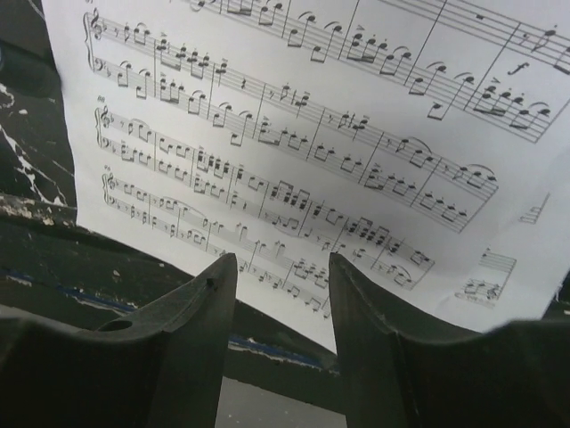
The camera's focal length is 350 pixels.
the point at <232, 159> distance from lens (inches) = 6
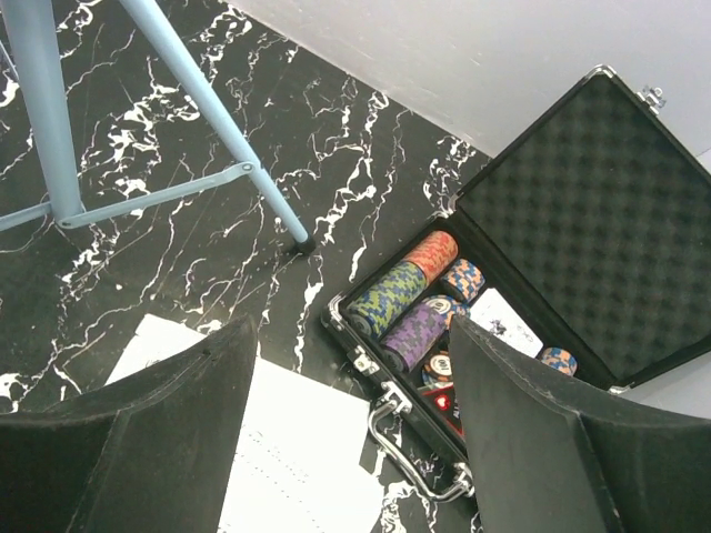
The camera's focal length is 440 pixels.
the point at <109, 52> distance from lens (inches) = 18
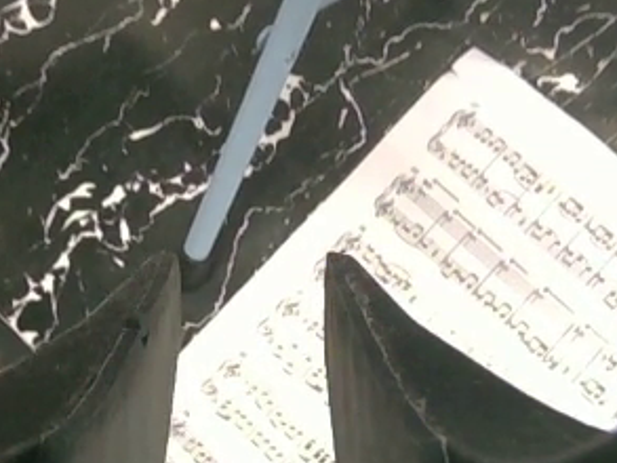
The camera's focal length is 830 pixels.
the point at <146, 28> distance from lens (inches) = 18
